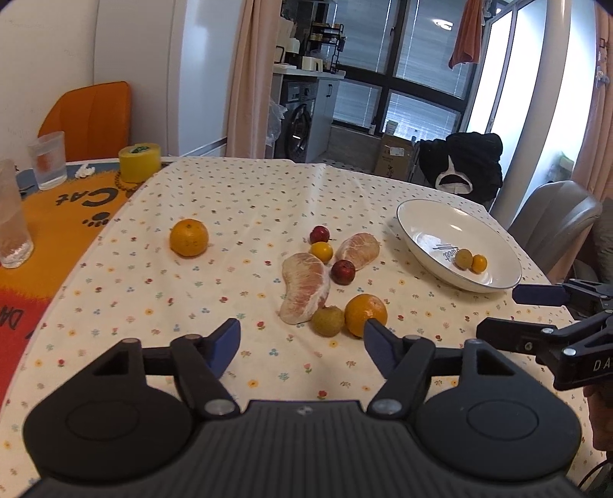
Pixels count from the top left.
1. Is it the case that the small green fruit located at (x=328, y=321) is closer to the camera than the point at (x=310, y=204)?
Yes.
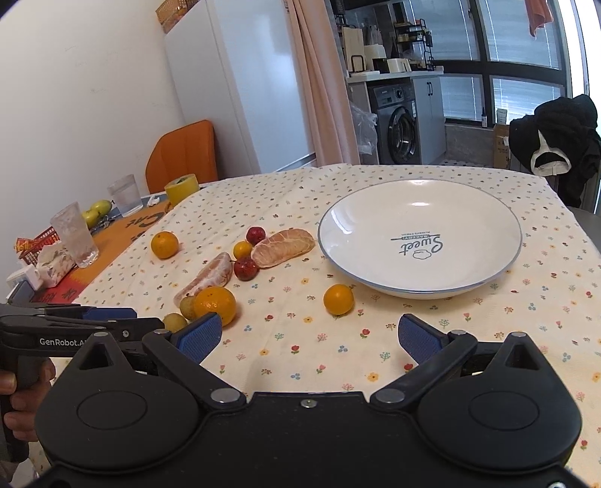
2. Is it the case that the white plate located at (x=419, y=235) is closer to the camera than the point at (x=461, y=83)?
Yes.
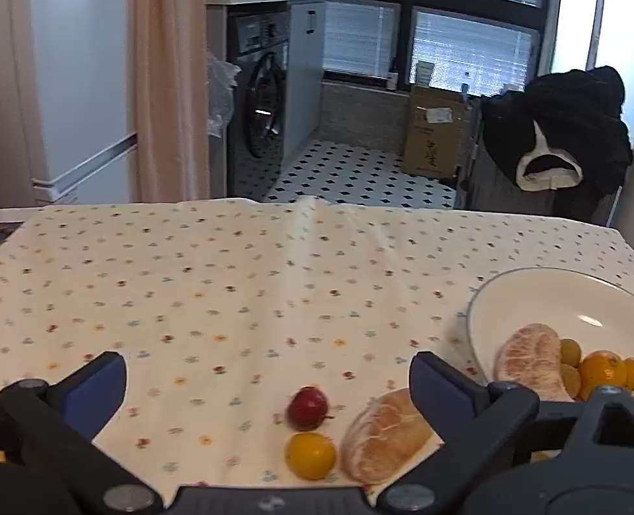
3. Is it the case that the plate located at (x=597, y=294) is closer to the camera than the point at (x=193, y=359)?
No.
